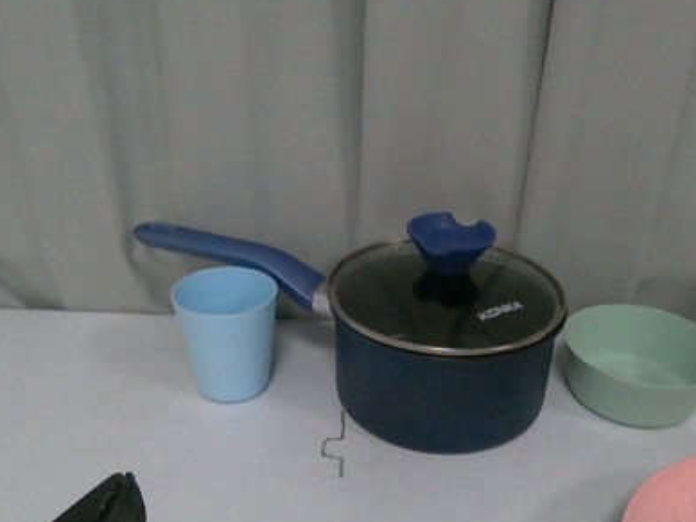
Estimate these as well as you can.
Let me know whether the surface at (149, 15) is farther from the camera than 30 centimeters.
Yes.
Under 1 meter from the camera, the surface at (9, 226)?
Yes.
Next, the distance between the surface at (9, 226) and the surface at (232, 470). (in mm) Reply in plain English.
The estimated distance from the surface at (232, 470) to the surface at (9, 226) is 303 millimeters.
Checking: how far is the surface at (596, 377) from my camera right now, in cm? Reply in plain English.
The camera sees the surface at (596, 377) at a depth of 51.8 centimeters.
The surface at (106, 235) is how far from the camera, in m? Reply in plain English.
Seen from the camera, the surface at (106, 235) lies at a depth of 0.598 meters.
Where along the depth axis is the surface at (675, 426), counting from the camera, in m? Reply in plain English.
From where the picture was taken, the surface at (675, 426) is about 0.525 meters away.
